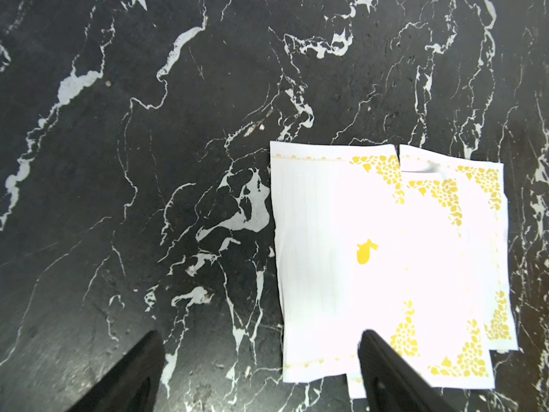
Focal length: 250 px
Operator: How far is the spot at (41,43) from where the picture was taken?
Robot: around 13.4 cm
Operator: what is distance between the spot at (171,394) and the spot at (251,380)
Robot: around 4.5 cm
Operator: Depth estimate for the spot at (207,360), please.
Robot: around 14.0 cm
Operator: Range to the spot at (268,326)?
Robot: around 15.3 cm
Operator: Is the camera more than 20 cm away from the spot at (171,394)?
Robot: nope
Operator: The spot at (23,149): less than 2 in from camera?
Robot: nope
